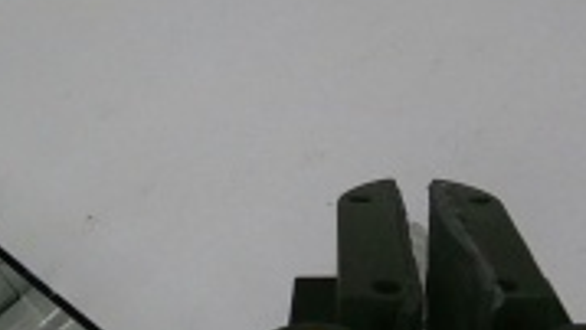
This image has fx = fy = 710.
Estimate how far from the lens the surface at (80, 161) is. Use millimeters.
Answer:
258
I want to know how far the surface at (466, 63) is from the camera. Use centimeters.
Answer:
26.4
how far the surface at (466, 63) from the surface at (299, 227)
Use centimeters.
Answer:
9.3
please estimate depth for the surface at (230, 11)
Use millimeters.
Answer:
302
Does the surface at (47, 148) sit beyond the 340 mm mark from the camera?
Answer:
no
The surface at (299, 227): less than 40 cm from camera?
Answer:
yes
